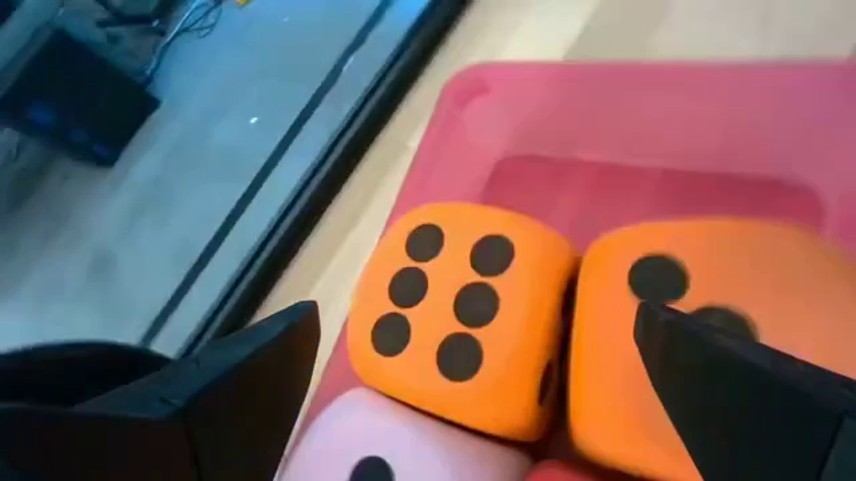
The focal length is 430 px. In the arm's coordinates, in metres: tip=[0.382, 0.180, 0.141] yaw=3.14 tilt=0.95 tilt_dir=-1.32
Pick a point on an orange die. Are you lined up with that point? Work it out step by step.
Orange die: pixel (456, 322)
Where the gripper would land if lowered straight down: (514, 377)
Gap right in the image: about -0.021 m
Gap up in the image: about 0.024 m
Image right, in the arm's axes = (cos(yaw), sin(yaw)) = (cos(3.14), sin(3.14)) = (-1.000, 0.002)
Image up, in the arm's axes = (-sin(yaw), cos(yaw)) = (-0.002, -1.000)
Move = gap right * image right + gap up * image up = -0.021 * (-1.000, 0.002) + 0.024 * (-0.002, -1.000) = (0.021, -0.024) m
Goal = tip + move = (0.382, 0.180) + (0.021, -0.024) = (0.403, 0.156) m
Distance to move = sqrt(0.021^2 + (-0.024)^2) = 0.032 m
Lined up (within 0.02 m)? 0.032 >= 0.02, so no
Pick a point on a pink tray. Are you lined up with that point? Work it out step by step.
Pink tray: pixel (598, 146)
Where the gripper would land if lowered straight down: (514, 377)
Gap right in the image: about 0.055 m
Gap up in the image: about 0.146 m
Image right, in the arm's axes = (cos(yaw), sin(yaw)) = (cos(3.14), sin(3.14)) = (-1.000, 0.002)
Image up, in the arm's axes = (-sin(yaw), cos(yaw)) = (-0.002, -1.000)
Move = gap right * image right + gap up * image up = 0.055 * (-1.000, 0.002) + 0.146 * (-0.002, -1.000) = (-0.055, -0.146) m
Goal = tip + move = (0.382, 0.180) + (-0.055, -0.146) = (0.327, 0.034) m
Distance to move = sqrt((-0.055)^2 + (-0.146)^2) = 0.156 m
Lined up (within 0.02 m)? 0.156 >= 0.02, so no
